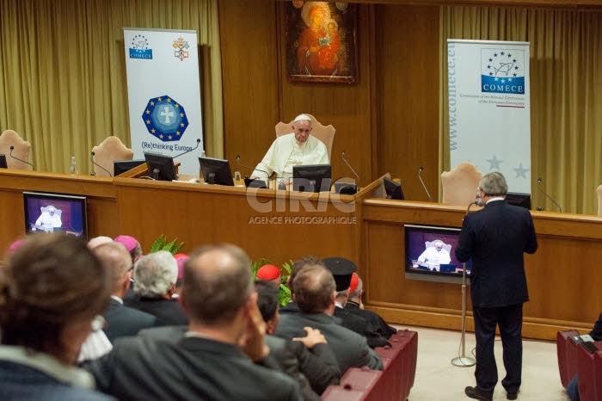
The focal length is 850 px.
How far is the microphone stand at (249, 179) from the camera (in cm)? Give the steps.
Edges: (236, 164), (269, 186)
Physical size ≈ 34.5 cm
Size in pixels = √((269 − 236)² + (186 − 164)²) = 40 px
Depth = focal length × physical size / size in pixels = 850 × 34.5 / 40 = 733.1 cm
